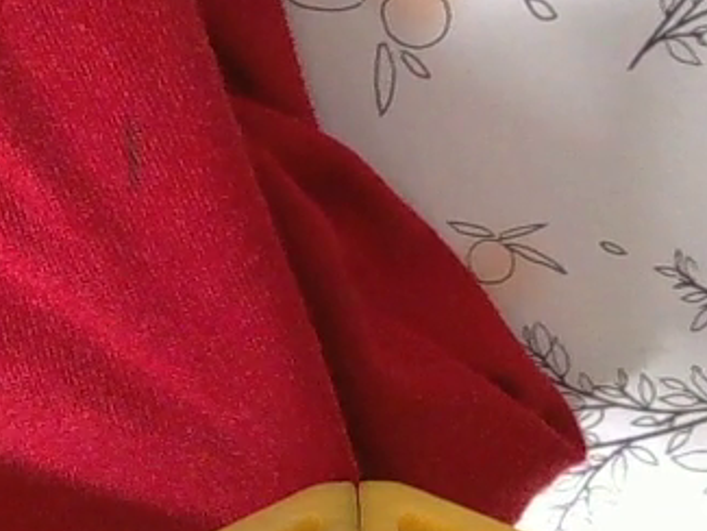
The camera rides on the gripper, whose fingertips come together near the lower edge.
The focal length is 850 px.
the red cloth at (25, 279) distance from fingertips: 6.4 cm
